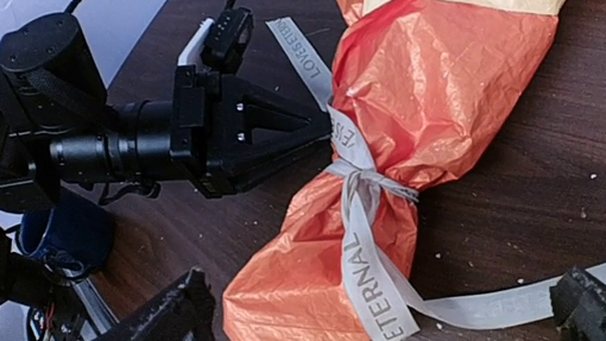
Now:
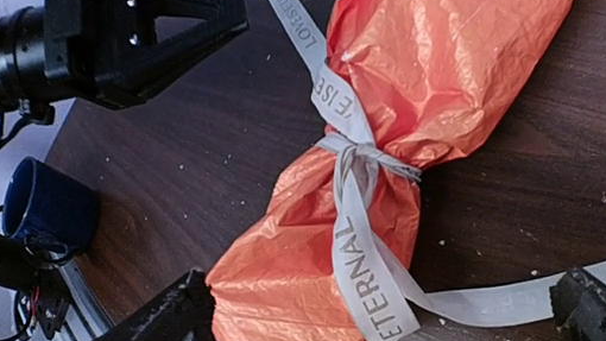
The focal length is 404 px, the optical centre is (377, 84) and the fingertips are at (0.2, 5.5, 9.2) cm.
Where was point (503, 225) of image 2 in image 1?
[492, 239]
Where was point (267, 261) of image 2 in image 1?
[282, 274]
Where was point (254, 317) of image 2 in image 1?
[270, 324]
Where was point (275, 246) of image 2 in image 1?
[289, 260]
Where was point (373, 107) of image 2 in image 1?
[375, 137]
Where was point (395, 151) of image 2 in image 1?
[394, 175]
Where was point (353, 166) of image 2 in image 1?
[358, 189]
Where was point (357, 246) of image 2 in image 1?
[362, 258]
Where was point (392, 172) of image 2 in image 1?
[392, 194]
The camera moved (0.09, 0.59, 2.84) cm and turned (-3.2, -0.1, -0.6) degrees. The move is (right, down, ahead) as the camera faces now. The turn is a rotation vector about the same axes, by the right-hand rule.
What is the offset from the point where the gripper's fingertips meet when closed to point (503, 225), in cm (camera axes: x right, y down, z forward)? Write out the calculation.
In image 1: (492, 239)
Lens distortion: significant, but it mostly cancels in the depth
Corrected for the turn = (492, 239) rotated by (3.2, 0.1, 0.6) degrees = (489, 215)
Disparity in x = 489 - 503 = -14 px
Pixels from centre = 489 - 377 = 112 px
Depth = (focal length · move right - pixels from centre · move ahead) / disparity = (404 · 0.09 - 112 · 2.84) / (-14) = (36.36 - 318.08) / (-14) = -281.72 / (-14) = 20.1 cm
Right of the camera ≈ 6.7 cm
Down from the camera ≈ 7.6 cm
From the fingertips = (right, down, depth) - fingertips = (6.7, 7.6, 20.1) - (0.2, 5.5, 9.2) = (6.5, 2.1, 10.9) cm
Between the fingers? no
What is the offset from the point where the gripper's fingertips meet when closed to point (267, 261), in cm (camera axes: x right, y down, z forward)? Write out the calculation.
In image 1: (282, 274)
Lens distortion: significant, but it mostly cancels in the depth
Corrected for the turn = (282, 274) rotated by (3.2, 0.1, 0.6) degrees = (283, 246)
Disparity in x = 283 - 267 = 16 px
Pixels from centre = 283 - 377 = -94 px
Depth = (focal length · move right - pixels from centre · move ahead) / disparity = (404 · 0.09 - (-94) · 2.84) / 16 = (36.36 - (-266.96)) / 16 = 303.32 / 16 = 19.0 cm
Right of the camera ≈ -5.7 cm
Down from the camera ≈ 9.1 cm
From the fingertips = (right, down, depth) - fingertips = (-5.7, 9.1, 19.0) - (0.2, 5.5, 9.2) = (-5.9, 3.6, 9.8) cm
Between the fingers? no
